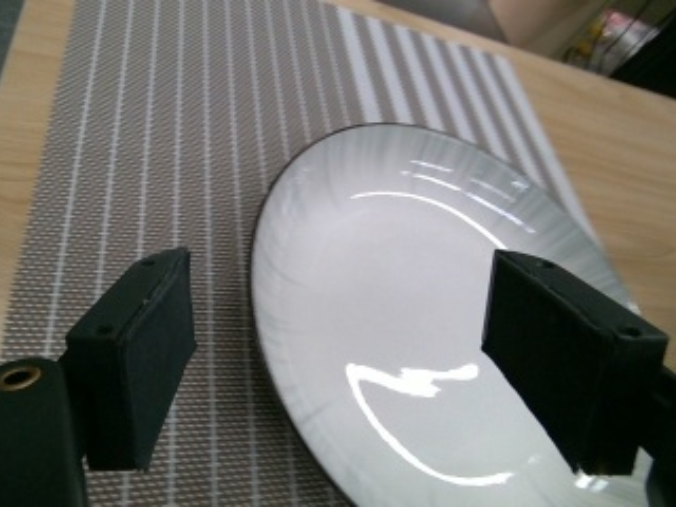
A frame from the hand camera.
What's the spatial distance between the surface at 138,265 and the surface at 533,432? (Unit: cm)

17.9

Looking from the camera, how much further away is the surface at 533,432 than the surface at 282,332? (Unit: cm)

4.1

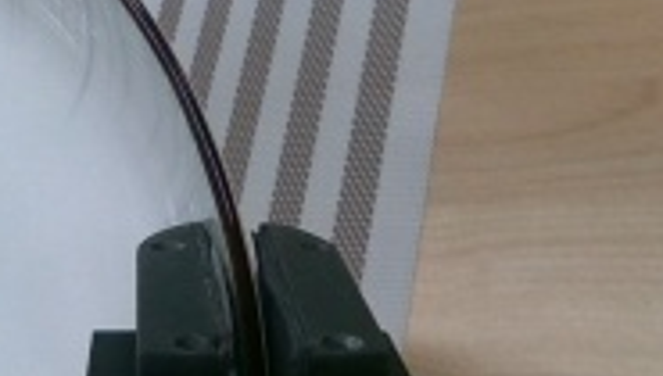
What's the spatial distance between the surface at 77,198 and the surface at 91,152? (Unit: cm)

0.9

